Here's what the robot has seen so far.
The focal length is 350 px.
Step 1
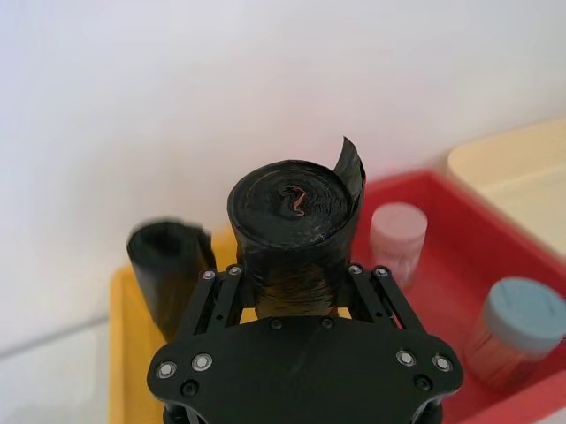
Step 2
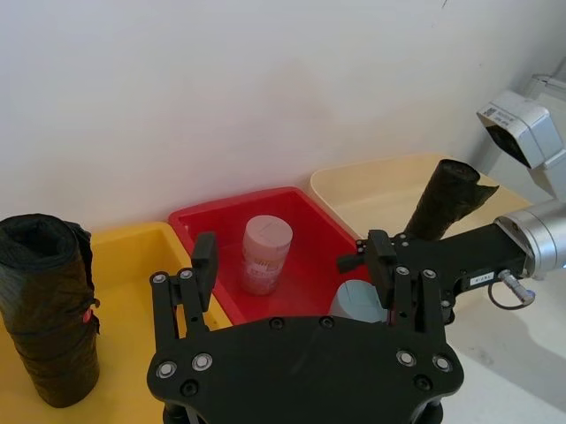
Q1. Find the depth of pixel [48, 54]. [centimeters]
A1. 23.1 cm

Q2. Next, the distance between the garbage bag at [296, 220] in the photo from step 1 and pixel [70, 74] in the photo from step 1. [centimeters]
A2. 18.5 cm

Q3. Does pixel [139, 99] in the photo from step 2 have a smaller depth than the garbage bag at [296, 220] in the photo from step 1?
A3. no

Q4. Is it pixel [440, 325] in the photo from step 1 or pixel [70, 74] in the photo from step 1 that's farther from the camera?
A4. pixel [440, 325] in the photo from step 1

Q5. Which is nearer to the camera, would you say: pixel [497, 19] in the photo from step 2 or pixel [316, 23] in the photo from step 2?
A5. pixel [316, 23] in the photo from step 2

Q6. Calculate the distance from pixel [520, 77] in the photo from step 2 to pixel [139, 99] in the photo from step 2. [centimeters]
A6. 93.1 cm

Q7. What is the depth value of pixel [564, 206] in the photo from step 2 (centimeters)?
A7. 26.2 cm

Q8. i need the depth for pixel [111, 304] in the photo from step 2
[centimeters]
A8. 34.5 cm

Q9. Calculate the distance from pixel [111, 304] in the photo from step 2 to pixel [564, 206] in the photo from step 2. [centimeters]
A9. 40.6 cm

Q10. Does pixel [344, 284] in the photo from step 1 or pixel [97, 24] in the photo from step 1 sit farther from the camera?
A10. pixel [97, 24] in the photo from step 1

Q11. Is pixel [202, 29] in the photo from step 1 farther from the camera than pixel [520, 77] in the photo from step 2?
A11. no

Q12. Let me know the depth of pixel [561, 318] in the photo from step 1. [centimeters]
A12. 24.0 cm

